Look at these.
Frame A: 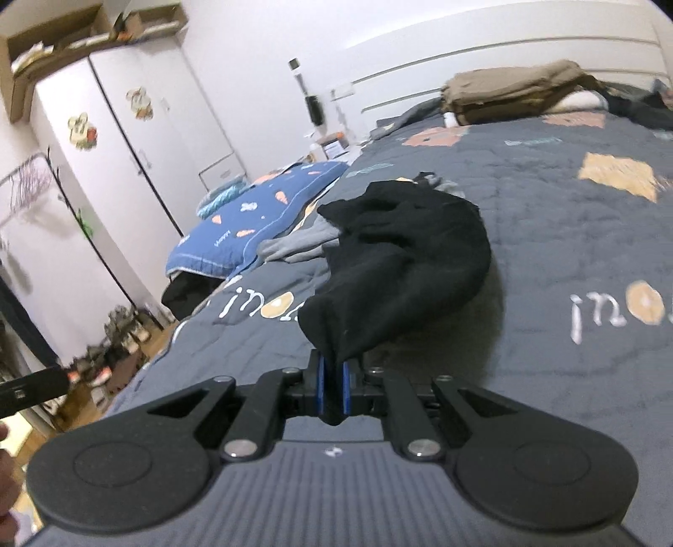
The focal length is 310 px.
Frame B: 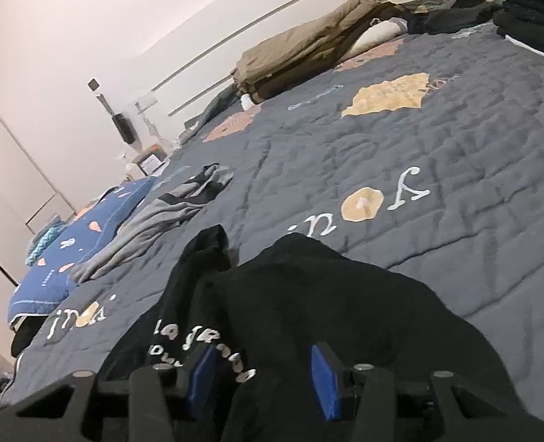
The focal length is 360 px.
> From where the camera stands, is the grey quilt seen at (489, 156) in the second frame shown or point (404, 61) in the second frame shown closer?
the grey quilt seen at (489, 156) in the second frame shown
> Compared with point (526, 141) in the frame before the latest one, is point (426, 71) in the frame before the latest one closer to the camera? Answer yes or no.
no
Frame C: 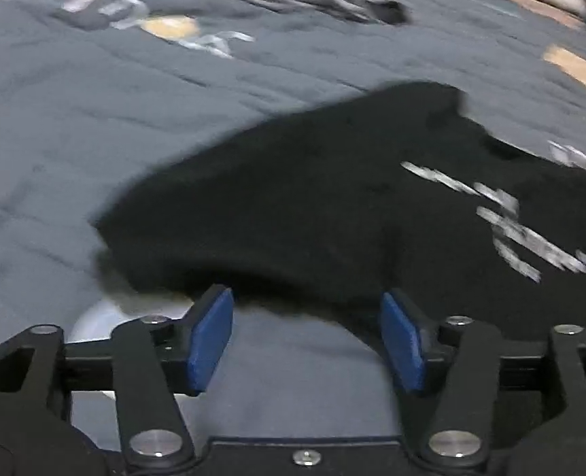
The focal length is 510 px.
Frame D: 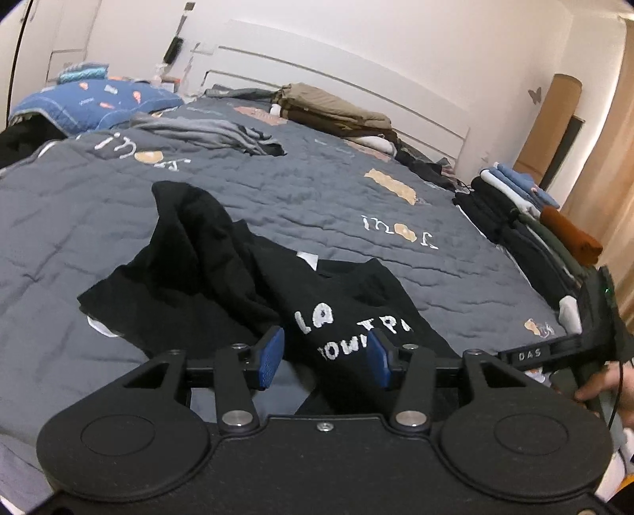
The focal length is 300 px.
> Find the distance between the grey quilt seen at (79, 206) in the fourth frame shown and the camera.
0.30 m
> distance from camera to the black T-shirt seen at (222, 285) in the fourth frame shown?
0.25 m
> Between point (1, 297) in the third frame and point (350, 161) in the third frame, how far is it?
0.24 m
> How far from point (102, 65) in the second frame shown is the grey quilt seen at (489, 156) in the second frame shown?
1.99 m
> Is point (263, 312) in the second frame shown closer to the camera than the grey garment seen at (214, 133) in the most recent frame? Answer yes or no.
yes
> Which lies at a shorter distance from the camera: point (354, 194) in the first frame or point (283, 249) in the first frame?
point (283, 249) in the first frame
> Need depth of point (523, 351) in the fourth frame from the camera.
0.21 m
